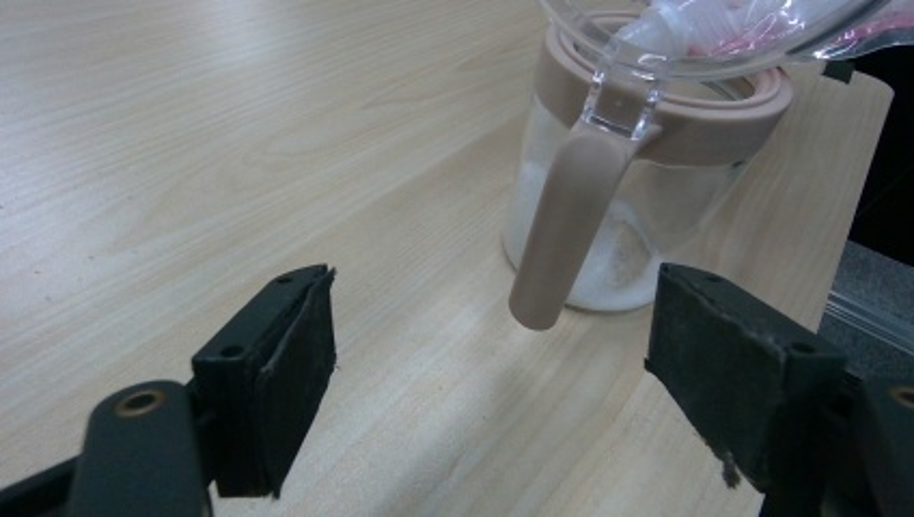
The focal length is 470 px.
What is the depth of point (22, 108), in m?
0.249
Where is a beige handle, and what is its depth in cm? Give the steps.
Pixel: (596, 154)
Edges: (538, 206), (594, 235)
Span in the image = √((594 - 538)² + (235 - 206)²) = 63 px
True span ≈ 1.7 cm
Distance = focal length · true span / span in the image = 470 · 1.7 / 63 = 12.7 cm
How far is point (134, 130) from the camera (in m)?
0.248
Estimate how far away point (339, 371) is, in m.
0.167
